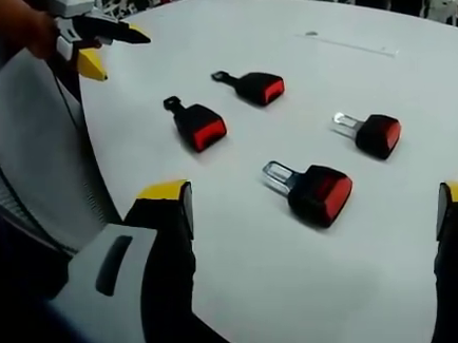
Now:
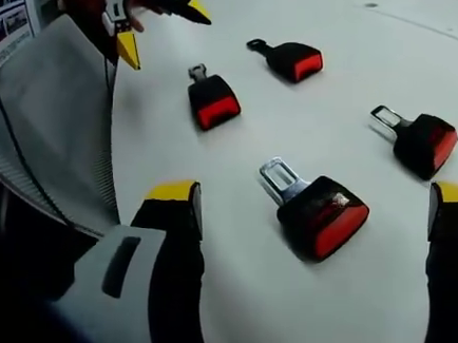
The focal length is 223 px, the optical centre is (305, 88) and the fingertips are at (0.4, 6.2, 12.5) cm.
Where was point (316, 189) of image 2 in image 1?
[311, 174]
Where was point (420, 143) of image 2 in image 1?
[375, 133]
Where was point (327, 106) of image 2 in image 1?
[295, 120]
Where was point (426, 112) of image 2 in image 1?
[374, 113]
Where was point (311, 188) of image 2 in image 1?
[307, 175]
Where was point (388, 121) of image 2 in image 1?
[347, 124]
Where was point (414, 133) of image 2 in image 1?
[368, 129]
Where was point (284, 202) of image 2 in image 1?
[289, 188]
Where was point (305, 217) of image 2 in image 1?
[312, 193]
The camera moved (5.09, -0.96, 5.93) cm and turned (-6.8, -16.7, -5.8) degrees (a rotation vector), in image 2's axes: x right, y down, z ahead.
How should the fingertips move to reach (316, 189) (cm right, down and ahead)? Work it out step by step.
In image 1: (311, 174)
Lens distortion: small
Without the rotation = (311, 174) rotated by (6.8, 16.7, 5.8) degrees = (369, 151)
Parallax in x = 369 − 316 = 53 px
Pixels from centre = 369 − 305 = 64 px
Depth = (focal length × move right − pixels from centre × move ahead) ÷ parallax = (223 × 5.09 − 64 × 5.93) ÷ 53 = (1135.07 − 379.52) ÷ 53 = 755.55 ÷ 53 = 14.3 cm
Right of the camera ≈ 0.7 cm
Down from the camera ≈ 7.0 cm
Offset = (right, down, depth) − fingertips = (0.7, 7.0, 14.3) − (0.4, 6.2, 12.5) = (0.3, 0.8, 1.8) cm
Between the fingers? no
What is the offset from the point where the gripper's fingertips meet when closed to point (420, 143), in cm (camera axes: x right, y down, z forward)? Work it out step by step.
In image 1: (375, 133)
Lens distortion: too large to triangulate
Depth by eye ≈ 16.4 cm
Right of the camera ≈ 9.5 cm
Down from the camera ≈ 4.6 cm
Offset = (right, down, depth) − fingertips = (9.5, 4.6, 16.4) − (0.4, 6.2, 12.5) = (9.1, -1.6, 3.9) cm
Between the fingers? no
